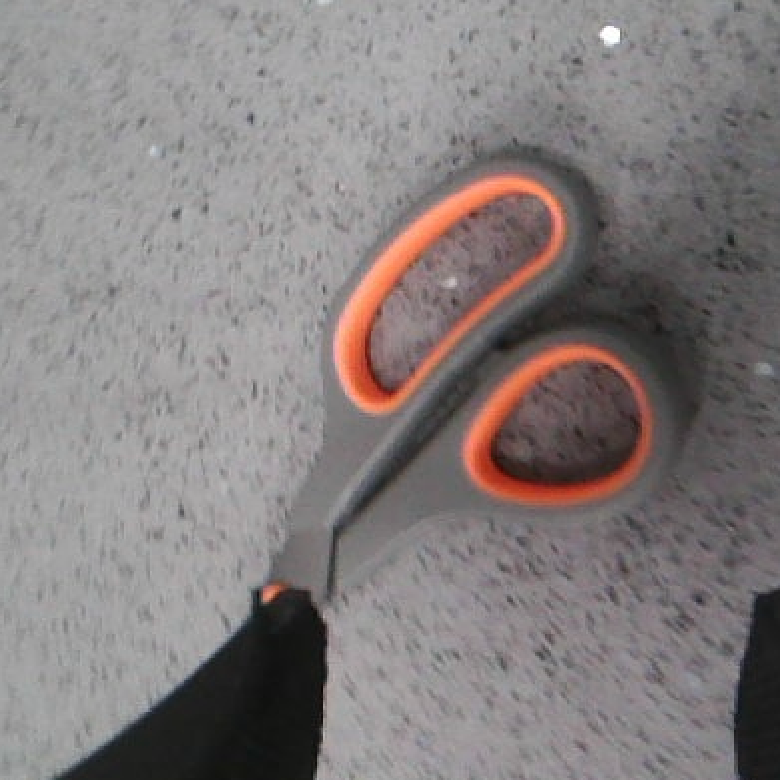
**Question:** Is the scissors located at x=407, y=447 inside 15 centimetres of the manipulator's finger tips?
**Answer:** yes

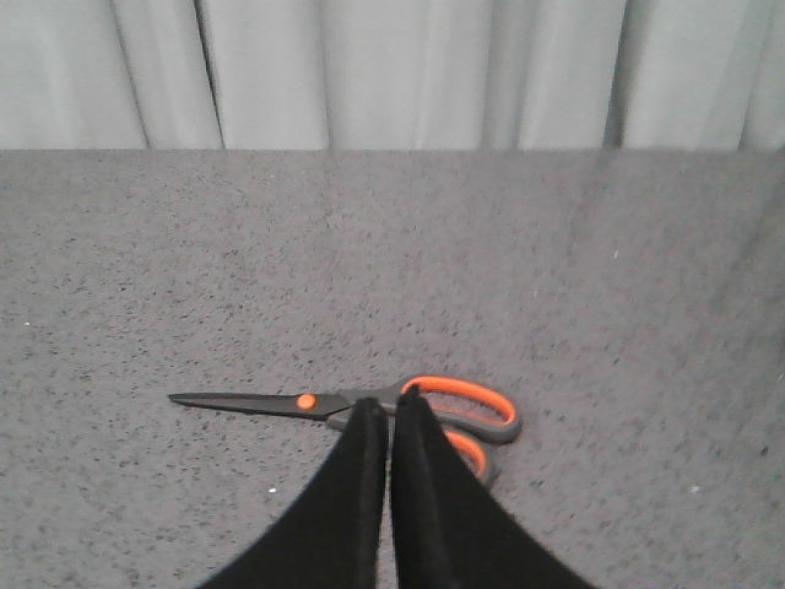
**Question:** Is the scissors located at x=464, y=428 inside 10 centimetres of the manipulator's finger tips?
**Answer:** no

